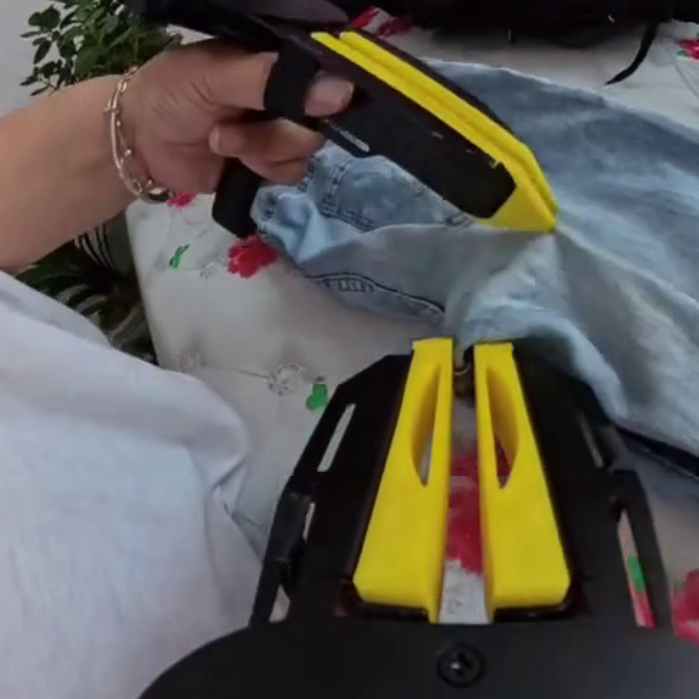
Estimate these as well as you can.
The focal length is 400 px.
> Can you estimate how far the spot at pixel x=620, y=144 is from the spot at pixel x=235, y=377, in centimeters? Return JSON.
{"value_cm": 43.2}
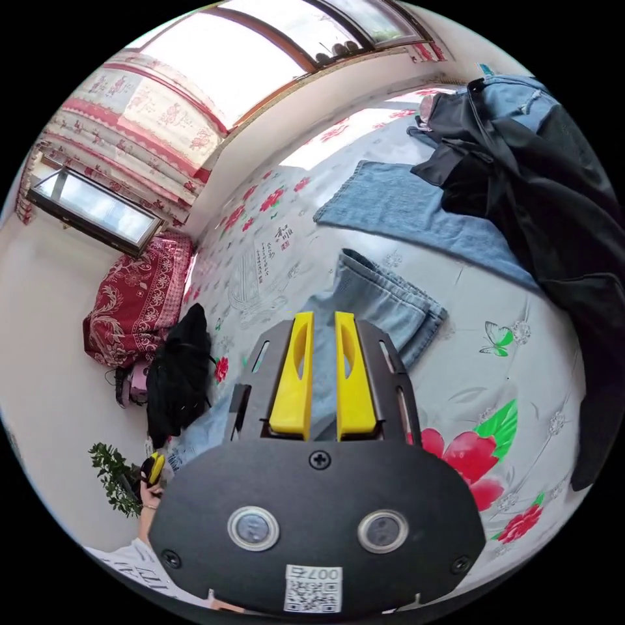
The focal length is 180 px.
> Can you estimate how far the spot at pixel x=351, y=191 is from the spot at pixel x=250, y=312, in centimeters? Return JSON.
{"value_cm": 50.3}
